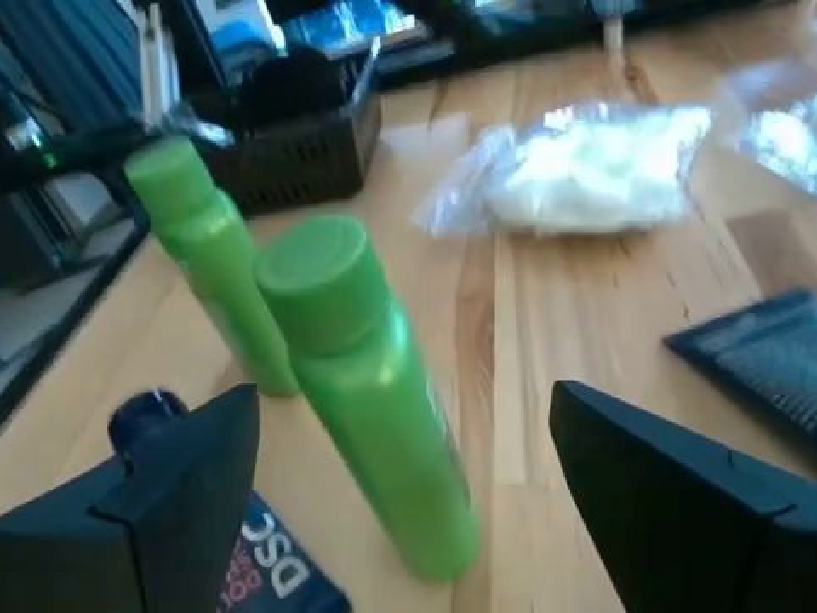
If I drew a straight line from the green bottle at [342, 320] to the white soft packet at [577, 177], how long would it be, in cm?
16 centimetres.

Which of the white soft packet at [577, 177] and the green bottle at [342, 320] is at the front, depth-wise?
The green bottle.

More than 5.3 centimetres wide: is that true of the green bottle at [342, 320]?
No.

